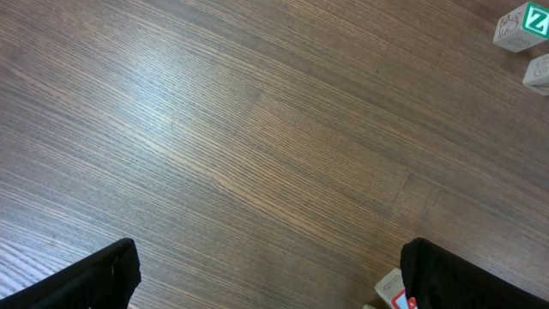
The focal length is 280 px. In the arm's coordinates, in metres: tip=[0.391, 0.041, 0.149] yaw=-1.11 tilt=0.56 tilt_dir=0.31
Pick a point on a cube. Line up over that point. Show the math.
Cube: at (523, 26)
Where the gripper would land: (256, 208)
Gap right in the picture ≈ 0.249 m
Gap up in the picture ≈ 0.175 m
Picture right, in the arm's axes = (cos(yaw), sin(yaw)) = (cos(-1.11), sin(-1.11)) = (0.445, -0.896)
Picture up, in the arm's axes = (-sin(yaw), cos(yaw)) = (0.896, 0.445)
Move = gap right · picture right + gap up · picture up = 0.249 · (0.445, -0.896) + 0.175 · (0.896, 0.445) = (0.268, -0.145) m
Goal = tip + move = (0.391, 0.041) + (0.268, -0.145) = (0.659, -0.104) m
Length of the move = √(0.268² + (-0.145)²) = 0.305 m
Already lined up (within 0.02 m)? 0.305 ≥ 0.02, so no
